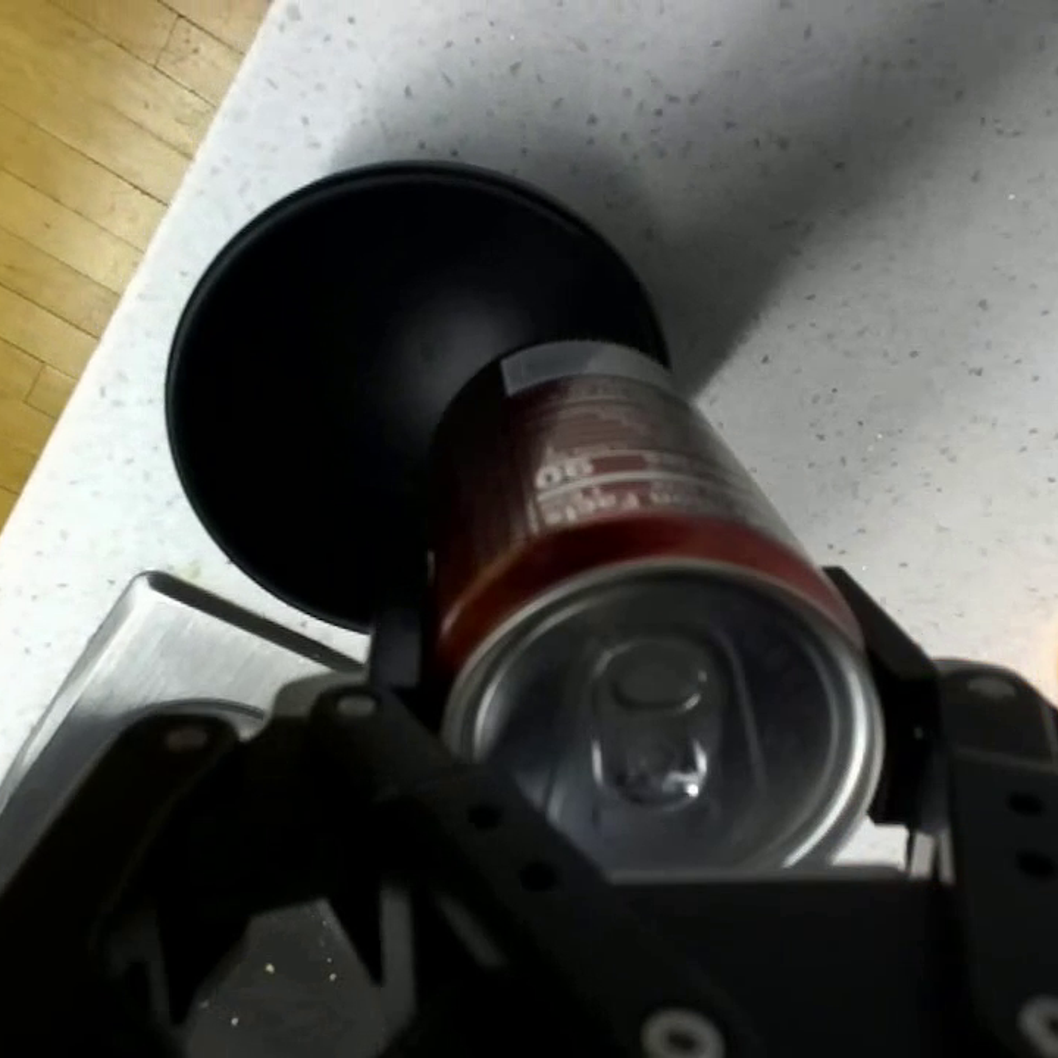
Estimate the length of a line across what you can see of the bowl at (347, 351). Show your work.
Real size ≈ 11.4 cm
Edge pixels: (200, 520), (557, 203)
Size in the image = √((557 - 200)² + (520 - 203)²) = 477 px
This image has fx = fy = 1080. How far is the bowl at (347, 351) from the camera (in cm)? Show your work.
Distance = focal length × real size / size in the image = 1080 × 11.4 / 477 = 25.8 cm
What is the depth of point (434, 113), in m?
0.27
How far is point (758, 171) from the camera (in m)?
0.28
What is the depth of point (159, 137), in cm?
107.8
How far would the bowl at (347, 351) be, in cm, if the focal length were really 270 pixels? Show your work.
Distance = focal length × real size / size in the image = 270 × 11.4 / 477 = 6.5 cm
